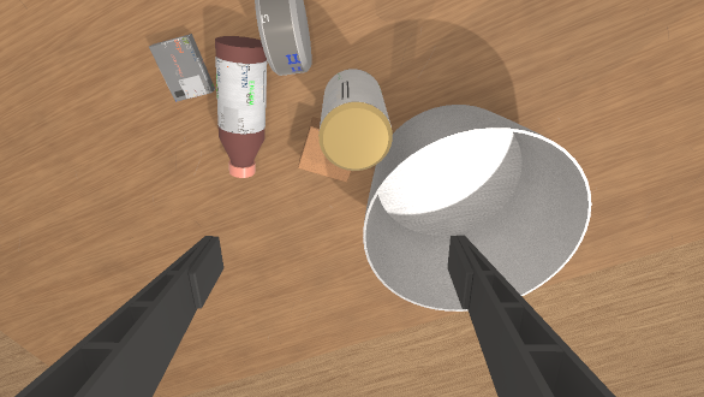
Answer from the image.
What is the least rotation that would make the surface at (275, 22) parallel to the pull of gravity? 76 degrees
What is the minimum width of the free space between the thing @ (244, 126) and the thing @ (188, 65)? 0.011m
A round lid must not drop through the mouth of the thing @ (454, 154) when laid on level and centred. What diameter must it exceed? 0.224m
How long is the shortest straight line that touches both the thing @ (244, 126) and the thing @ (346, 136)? 0.062m
